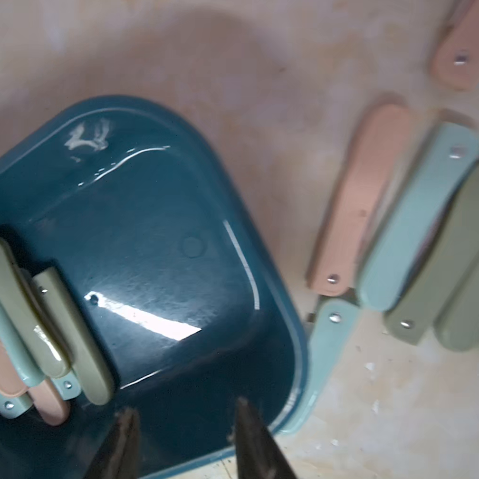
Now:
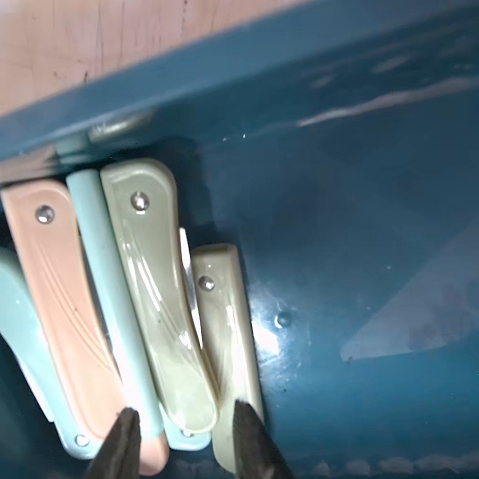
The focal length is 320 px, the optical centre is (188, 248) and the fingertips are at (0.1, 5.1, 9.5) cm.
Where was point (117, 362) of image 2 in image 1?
[5, 346]
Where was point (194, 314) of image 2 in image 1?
[42, 309]
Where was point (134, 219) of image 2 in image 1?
out of view
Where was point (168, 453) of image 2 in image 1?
[66, 405]
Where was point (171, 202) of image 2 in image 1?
[5, 254]
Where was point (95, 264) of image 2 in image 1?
out of view
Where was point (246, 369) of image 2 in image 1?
[79, 334]
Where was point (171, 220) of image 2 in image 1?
[7, 262]
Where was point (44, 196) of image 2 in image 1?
out of view
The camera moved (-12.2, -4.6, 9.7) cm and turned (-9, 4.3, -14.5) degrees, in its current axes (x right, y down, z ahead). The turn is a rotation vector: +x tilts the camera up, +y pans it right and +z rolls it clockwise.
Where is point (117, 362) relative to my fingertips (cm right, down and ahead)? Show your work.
Match in image 1: (5, 346)
Lens distortion: small
Without the rotation = (5, 346) rotated by (9, -4.3, 14.5) degrees = (-36, 245)
Disparity in x = -36 - 117 = -153 px
Pixels from centre = -36 - 188 = -224 px
Depth = (focal length * move right - pixels from centre * move ahead) / disparity = (320 * (-12.2) - (-224) * 9.7) / (-153) = (-3904 - (-2172.8)) / (-153) = -1731.2 / (-153) = 11.3 cm
Right of the camera ~ -2.5 cm
Down from the camera ~ 3.8 cm
Offset = (right, down, depth) - fingertips = (-2.5, 3.8, 11.3) - (0.1, 5.1, 9.5) = (-2.6, -1.3, 1.8) cm
Between the fingers? no
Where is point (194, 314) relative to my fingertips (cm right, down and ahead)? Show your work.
Match in image 1: (42, 309)
Lens distortion: small
Without the rotation = (42, 309) rotated by (9, -4.3, 14.5) degrees = (9, 217)
Disparity in x = 9 - 194 = -185 px
Pixels from centre = 9 - 188 = -179 px
Depth = (focal length * move right - pixels from centre * move ahead) / disparity = (320 * (-12.2) - (-179) * 9.7) / (-185) = (-3904 - (-1736.3)) / (-185) = -2167.7 / (-185) = 11.7 cm
Right of the camera = (x - centre x) * depth / focal length = (194 - 188) * 11.7 / 320 = 0.2 cm
Down from the camera = (y - centre y) * depth / focal length = (314 - 248) * 11.7 / 320 = 2.4 cm
Offset = (right, down, depth) - fingertips = (0.2, 2.4, 11.7) - (0.1, 5.1, 9.5) = (0.1, -2.7, 2.2) cm
Between the fingers? no
